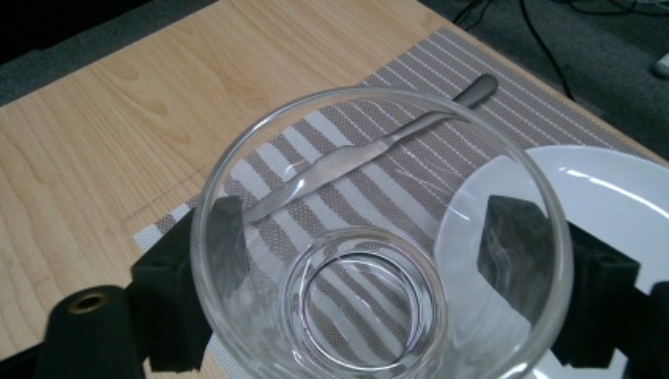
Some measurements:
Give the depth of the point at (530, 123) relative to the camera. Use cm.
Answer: 25.7 cm
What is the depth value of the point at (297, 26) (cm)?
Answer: 30.3 cm
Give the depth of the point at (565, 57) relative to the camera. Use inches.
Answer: 45.7 in
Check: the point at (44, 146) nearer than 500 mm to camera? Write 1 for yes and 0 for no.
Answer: 1
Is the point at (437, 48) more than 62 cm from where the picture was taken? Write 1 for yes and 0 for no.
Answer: 0
